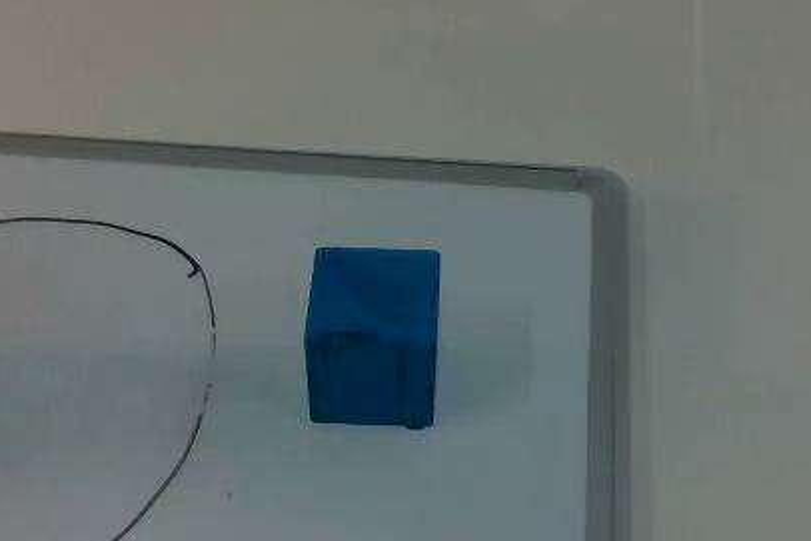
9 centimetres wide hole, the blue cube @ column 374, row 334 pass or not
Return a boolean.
true
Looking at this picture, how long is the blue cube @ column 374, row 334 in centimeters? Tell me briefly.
6.9 centimetres.
